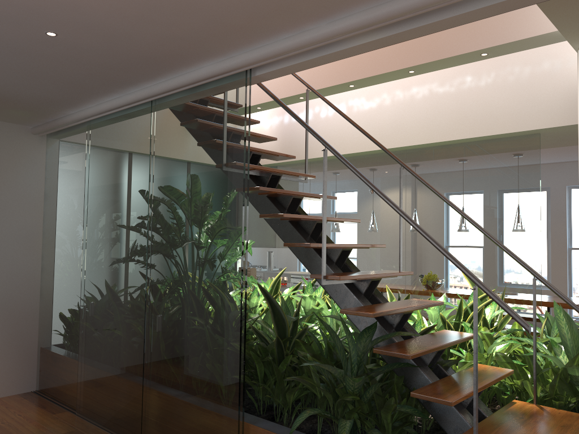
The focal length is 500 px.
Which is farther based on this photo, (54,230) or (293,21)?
(54,230)

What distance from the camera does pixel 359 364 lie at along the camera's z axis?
97.3 inches

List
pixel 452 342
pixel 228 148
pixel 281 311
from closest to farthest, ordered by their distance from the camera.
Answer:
pixel 452 342 → pixel 228 148 → pixel 281 311

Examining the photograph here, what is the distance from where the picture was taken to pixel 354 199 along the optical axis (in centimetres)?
521

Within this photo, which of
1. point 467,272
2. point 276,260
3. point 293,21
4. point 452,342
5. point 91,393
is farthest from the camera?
point 276,260

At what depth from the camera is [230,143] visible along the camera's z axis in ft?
9.15

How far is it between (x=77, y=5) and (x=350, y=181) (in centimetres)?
352

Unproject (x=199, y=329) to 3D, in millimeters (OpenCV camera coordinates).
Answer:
(-521, 648, 2895)

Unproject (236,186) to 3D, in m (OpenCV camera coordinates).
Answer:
(-0.29, -0.17, 2.74)

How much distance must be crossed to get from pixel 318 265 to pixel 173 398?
1.19 metres

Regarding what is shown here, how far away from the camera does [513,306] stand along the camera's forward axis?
13.5ft

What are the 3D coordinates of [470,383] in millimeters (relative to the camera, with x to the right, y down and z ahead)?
(871, 802, 2417)

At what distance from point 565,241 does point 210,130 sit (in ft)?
23.3

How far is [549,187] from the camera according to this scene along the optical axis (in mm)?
8240

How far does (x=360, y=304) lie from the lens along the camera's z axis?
276cm

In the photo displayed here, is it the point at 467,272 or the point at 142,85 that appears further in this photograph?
the point at 142,85

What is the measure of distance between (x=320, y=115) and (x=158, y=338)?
3.11 meters

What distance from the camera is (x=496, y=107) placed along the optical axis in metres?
4.13

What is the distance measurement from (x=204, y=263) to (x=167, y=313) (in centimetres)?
48

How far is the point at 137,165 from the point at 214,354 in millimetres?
1430

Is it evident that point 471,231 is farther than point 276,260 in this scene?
No

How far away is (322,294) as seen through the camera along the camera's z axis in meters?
4.93

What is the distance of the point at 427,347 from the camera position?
2.45 metres
